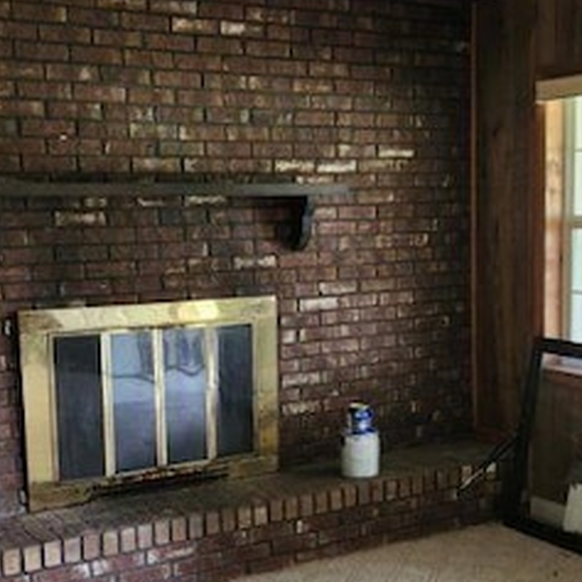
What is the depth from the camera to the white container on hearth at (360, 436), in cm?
451.2
